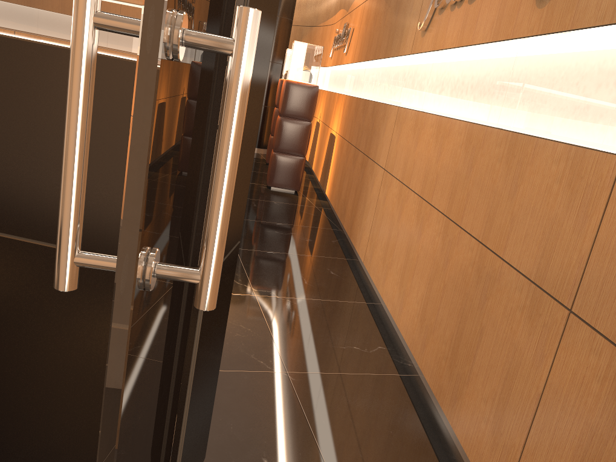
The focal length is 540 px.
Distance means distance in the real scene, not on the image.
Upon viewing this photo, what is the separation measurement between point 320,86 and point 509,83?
786cm

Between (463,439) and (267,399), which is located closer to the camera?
(463,439)

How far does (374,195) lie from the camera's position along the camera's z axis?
4619 millimetres

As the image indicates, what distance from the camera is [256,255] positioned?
4.63m

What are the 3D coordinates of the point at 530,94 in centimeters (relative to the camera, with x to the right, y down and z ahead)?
(93, -57, 225)

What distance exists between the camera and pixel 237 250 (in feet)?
5.88

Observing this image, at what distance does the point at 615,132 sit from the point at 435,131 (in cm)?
169

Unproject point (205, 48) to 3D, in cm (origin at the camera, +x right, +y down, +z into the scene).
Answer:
(-10, -18, 52)

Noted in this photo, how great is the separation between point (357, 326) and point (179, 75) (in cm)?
316

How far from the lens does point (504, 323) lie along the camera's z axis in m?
2.15

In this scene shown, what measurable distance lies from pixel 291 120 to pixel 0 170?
237 inches

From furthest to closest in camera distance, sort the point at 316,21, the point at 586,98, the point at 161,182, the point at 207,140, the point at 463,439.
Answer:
the point at 316,21 → the point at 463,439 → the point at 586,98 → the point at 207,140 → the point at 161,182

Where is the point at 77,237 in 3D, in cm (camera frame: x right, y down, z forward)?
(-24, 1, 56)

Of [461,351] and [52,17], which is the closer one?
[52,17]

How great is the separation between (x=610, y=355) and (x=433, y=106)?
2243mm

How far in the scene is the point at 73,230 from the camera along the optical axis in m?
0.56

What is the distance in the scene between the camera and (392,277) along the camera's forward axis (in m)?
3.75

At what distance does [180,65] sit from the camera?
1.89ft

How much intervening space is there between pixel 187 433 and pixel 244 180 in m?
0.78

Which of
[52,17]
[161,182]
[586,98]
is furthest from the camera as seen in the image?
[586,98]

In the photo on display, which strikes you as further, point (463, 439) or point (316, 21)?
point (316, 21)

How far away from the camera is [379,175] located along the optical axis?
4544 mm

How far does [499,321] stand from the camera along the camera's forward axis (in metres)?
2.19
